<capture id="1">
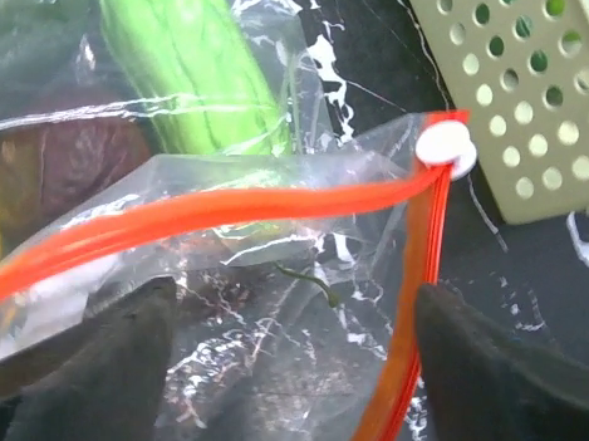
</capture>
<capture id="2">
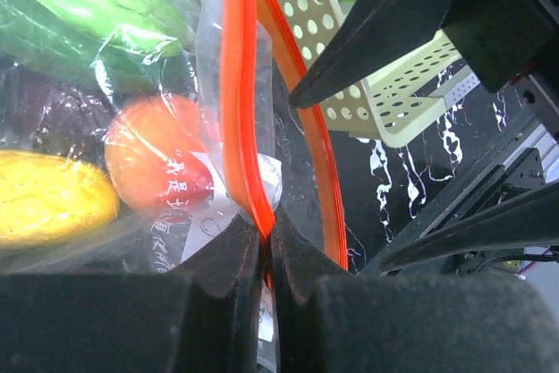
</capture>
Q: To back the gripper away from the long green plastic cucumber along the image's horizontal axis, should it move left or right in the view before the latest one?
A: right
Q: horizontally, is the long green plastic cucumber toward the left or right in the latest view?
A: left
